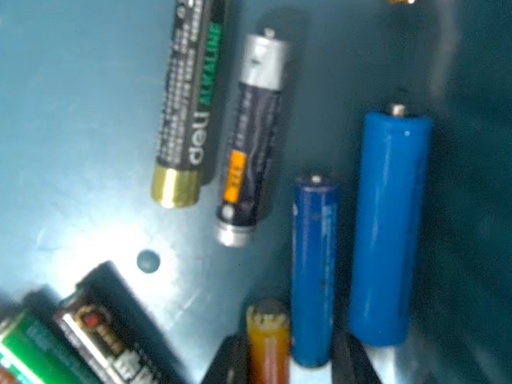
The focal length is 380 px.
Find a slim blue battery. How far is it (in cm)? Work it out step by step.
Location: (317, 190)
Opposite edges: (308, 367), (316, 174)
Size in the image = sqrt((316 - 308)^2 + (367 - 174)^2) = 193 px
True size: about 4.2 cm
Depth = focal length * true size / size in the image = 380 * 4.2 / 193 = 8.3 cm
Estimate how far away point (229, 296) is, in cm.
9.5
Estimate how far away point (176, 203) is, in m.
0.082
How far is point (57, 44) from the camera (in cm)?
8.1
